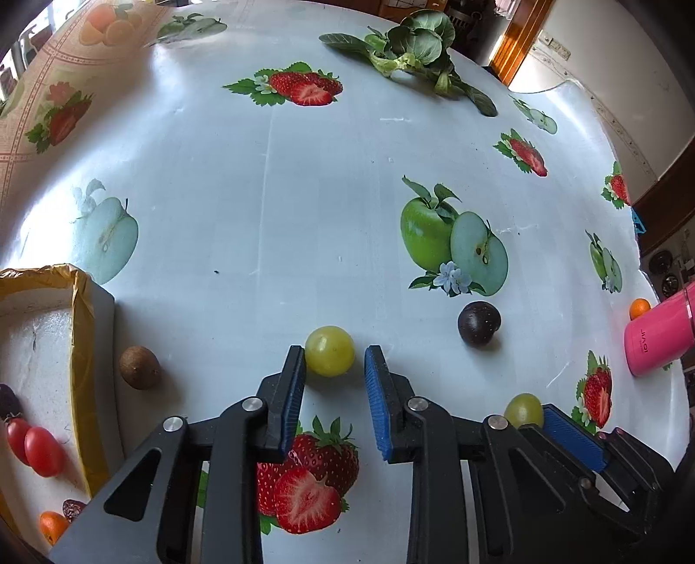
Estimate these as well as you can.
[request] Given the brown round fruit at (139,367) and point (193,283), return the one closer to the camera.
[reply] The brown round fruit at (139,367) sits closer.
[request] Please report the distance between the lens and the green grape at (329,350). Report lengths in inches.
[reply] Depth: 4.4in.
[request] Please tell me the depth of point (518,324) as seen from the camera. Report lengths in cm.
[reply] 15.1cm from the camera.
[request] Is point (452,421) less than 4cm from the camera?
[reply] No
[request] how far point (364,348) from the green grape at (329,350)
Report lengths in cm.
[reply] Somewhere around 2.7cm.
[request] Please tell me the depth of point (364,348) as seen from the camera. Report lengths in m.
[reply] About 0.132m.
